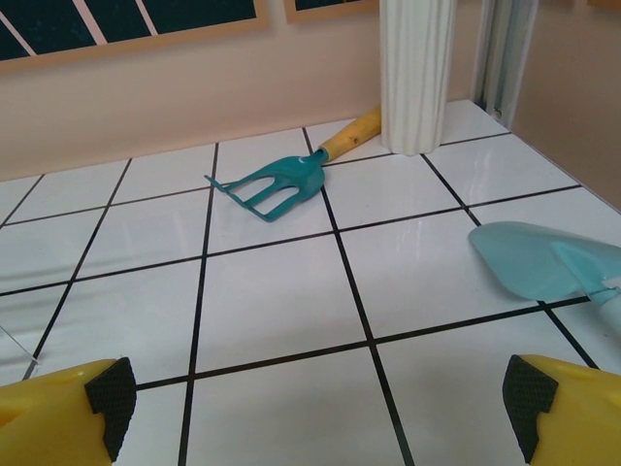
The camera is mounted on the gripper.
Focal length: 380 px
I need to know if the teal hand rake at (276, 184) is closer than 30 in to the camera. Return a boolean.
true

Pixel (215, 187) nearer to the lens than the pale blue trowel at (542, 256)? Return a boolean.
false

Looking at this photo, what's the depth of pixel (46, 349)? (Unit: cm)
23.4 cm.

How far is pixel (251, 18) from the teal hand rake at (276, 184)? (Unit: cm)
~19.6 cm

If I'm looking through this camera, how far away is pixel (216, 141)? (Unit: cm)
Approximately 46.7 cm.

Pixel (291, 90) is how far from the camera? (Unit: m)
0.444 m or so.

